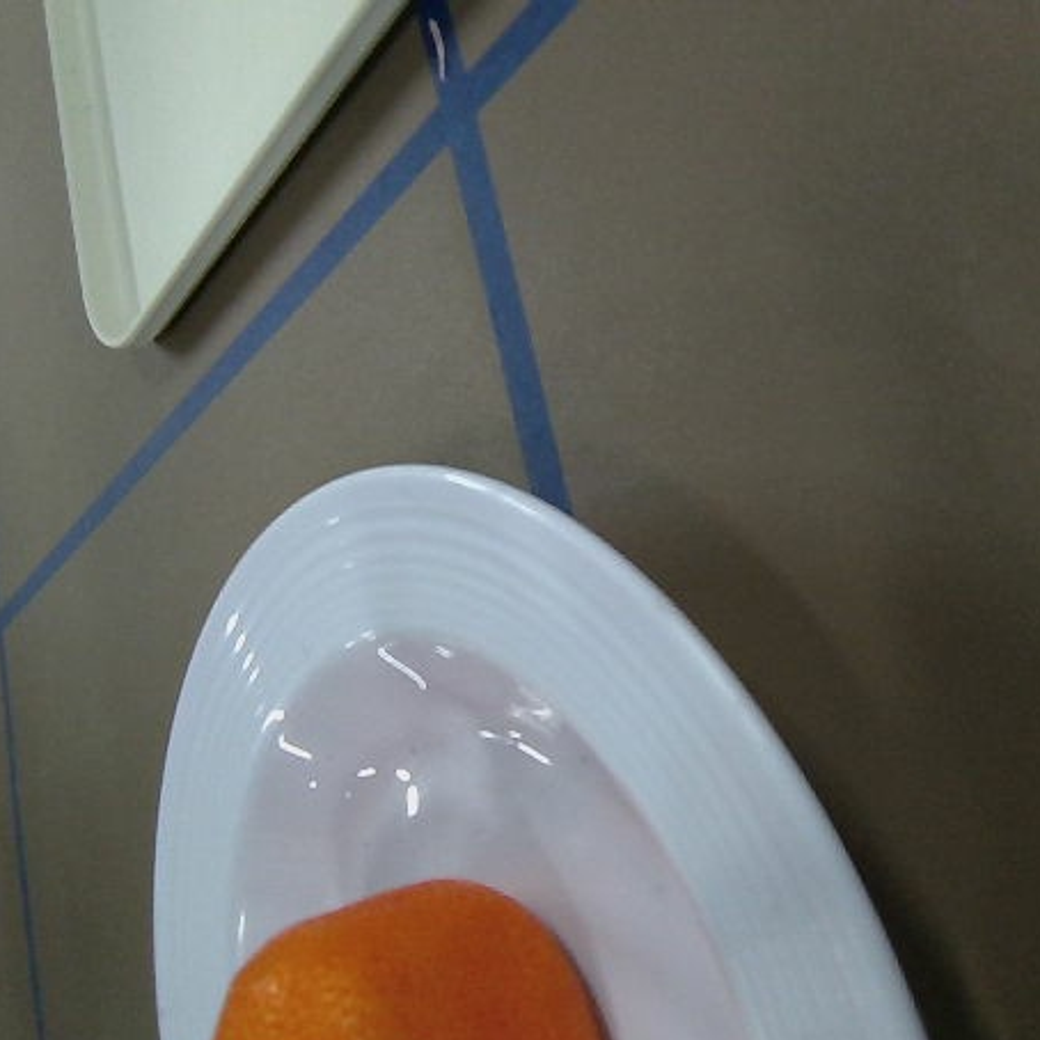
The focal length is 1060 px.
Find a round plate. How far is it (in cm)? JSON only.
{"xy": [436, 686], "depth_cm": 20.0}
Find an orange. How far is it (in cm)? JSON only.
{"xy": [431, 990], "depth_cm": 17.3}
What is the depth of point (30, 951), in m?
0.492
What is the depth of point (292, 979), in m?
0.173
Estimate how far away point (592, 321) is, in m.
0.203
